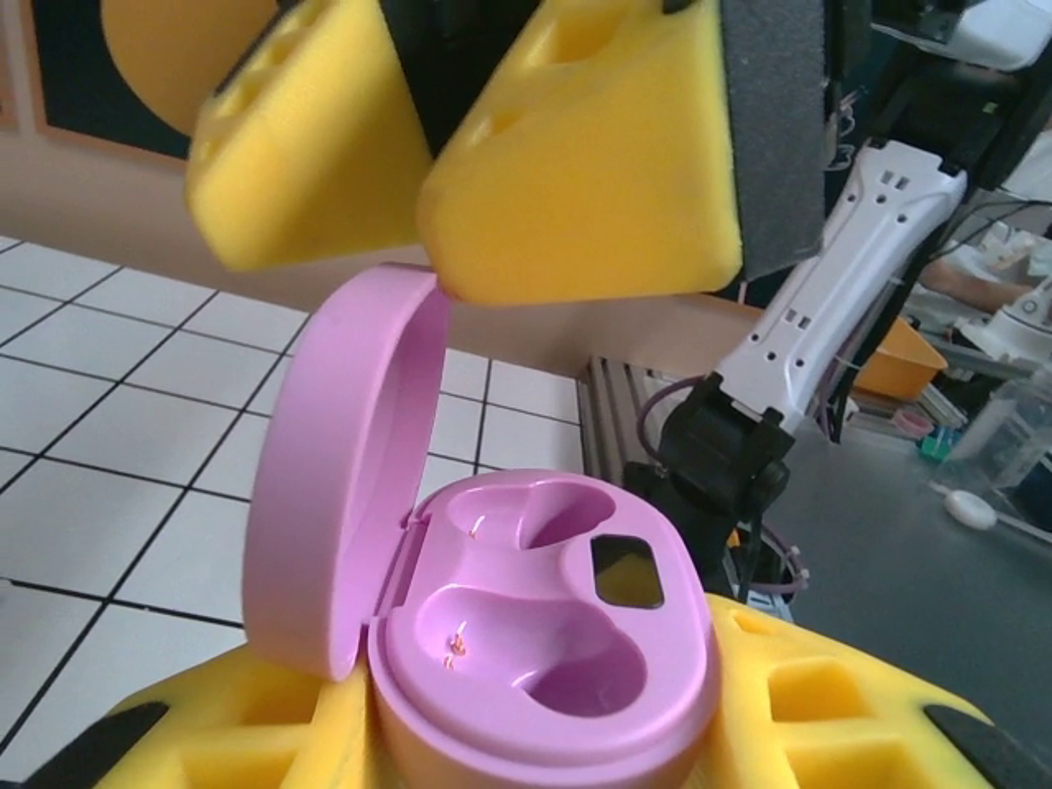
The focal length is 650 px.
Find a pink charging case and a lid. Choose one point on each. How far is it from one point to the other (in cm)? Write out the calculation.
Pink charging case: pixel (520, 673), depth ≈ 6.5 cm
Lid: pixel (349, 436), depth ≈ 5.6 cm
Offset across the image ≈ 2.8 cm
Depth offset = 6.5 − 5.6 = 0.9 cm
Distance = √(offset across the image² + depth offset²) = √(2.8² + 0.9²) = 2.9 cm
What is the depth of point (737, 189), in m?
0.08
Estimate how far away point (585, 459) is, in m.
0.61
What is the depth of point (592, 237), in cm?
7.6
